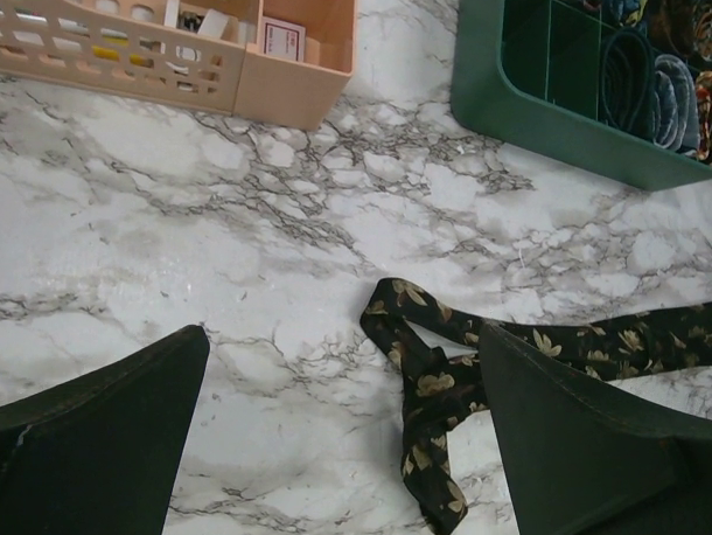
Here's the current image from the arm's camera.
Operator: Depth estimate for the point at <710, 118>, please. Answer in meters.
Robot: ~0.467 m.
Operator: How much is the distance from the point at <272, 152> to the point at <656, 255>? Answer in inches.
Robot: ~17.3 in.
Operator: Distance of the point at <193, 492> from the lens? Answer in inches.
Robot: ~12.5 in.
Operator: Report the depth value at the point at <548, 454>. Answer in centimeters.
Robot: ~9.5 cm.
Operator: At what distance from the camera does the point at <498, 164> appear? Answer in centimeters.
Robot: ~44.7 cm.
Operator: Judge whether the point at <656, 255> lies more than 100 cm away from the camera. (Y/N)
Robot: N.
